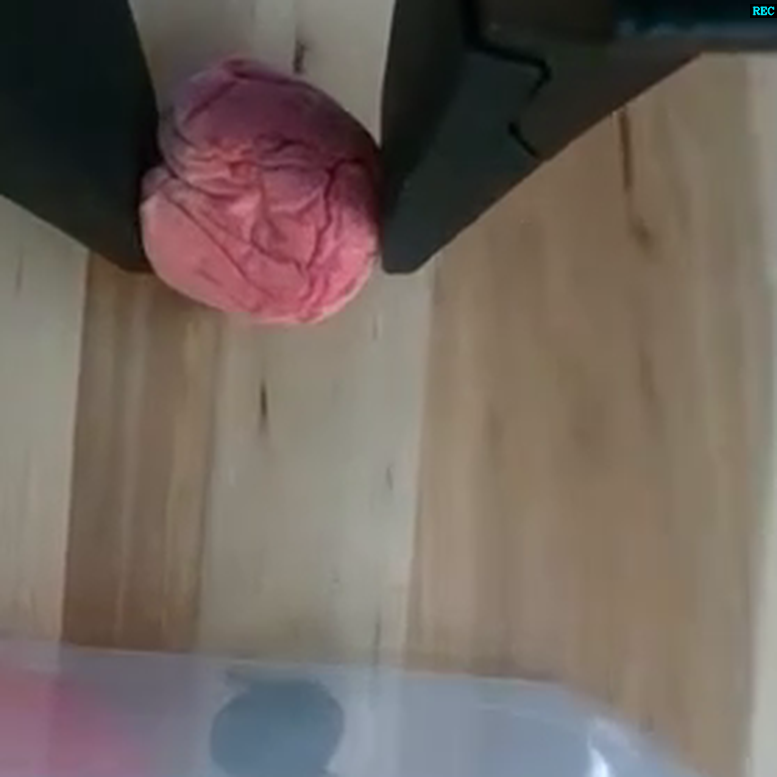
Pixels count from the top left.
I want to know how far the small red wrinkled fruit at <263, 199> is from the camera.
9.2 centimeters.

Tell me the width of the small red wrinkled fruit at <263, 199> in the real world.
2.4 centimeters.

